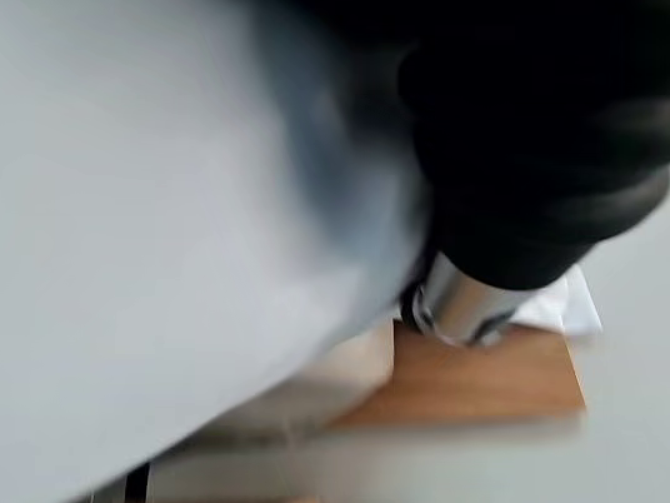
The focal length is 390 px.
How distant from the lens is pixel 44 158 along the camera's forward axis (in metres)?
0.067

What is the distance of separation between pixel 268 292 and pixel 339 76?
0.186 ft

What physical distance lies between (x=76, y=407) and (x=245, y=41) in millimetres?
80

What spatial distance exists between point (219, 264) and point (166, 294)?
14 millimetres

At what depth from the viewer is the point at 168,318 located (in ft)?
0.272

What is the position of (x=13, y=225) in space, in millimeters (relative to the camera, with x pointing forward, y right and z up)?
(65, -50, 4)

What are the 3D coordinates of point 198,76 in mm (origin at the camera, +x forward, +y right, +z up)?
(81, -27, 35)

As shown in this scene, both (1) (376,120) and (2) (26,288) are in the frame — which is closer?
(2) (26,288)

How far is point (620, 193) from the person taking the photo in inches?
2.69

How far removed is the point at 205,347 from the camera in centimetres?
9.2

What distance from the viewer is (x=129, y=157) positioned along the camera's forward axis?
75mm

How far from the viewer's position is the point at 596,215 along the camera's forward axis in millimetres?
72

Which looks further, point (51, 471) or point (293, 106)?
point (293, 106)

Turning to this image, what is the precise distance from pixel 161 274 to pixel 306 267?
0.045m

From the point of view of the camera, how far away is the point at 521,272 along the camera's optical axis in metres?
0.091

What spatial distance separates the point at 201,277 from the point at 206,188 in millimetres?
20

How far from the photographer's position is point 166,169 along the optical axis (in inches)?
3.12

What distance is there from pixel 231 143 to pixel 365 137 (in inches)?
1.19

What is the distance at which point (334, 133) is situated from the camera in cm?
9.0

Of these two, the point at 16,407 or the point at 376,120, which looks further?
the point at 376,120

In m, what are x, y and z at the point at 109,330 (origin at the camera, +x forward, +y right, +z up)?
(0.069, -0.038, -0.013)
